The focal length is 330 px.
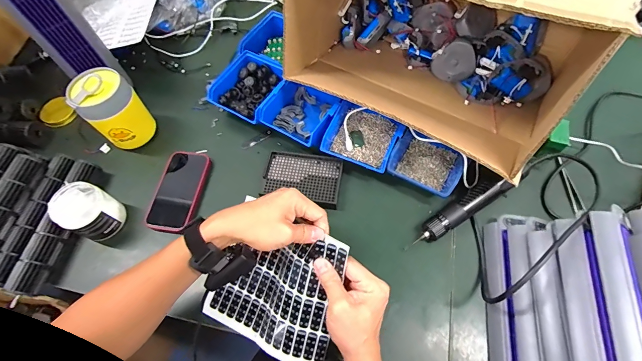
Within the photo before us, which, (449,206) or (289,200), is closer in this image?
(289,200)

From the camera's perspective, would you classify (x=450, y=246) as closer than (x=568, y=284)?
No

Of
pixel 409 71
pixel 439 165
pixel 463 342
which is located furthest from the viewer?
pixel 409 71

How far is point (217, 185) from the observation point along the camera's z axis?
61.2cm

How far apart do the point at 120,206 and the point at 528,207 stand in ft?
2.277

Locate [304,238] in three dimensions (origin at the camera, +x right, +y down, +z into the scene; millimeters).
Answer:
(-22, 75, 428)

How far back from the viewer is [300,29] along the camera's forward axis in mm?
557

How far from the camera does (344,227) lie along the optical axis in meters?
0.535

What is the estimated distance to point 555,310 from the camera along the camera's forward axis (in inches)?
15.95

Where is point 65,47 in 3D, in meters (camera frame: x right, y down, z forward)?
(-0.481, -0.250, 0.615)

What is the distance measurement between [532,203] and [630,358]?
0.820 ft

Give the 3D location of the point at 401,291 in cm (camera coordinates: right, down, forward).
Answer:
(12.0, 16.6, 48.8)

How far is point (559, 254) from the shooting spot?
1.369 ft

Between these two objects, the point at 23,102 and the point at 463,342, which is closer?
the point at 463,342

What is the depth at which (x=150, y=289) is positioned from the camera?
393 millimetres

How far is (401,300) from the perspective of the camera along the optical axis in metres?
0.483

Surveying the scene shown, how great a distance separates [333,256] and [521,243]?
278mm

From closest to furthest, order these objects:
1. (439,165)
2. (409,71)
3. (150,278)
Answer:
(150,278), (439,165), (409,71)

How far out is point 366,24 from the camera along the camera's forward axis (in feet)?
2.189

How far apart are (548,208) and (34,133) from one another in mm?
992

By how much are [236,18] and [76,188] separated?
1.757 ft

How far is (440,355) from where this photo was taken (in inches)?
17.74

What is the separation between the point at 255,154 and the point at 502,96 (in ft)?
1.513
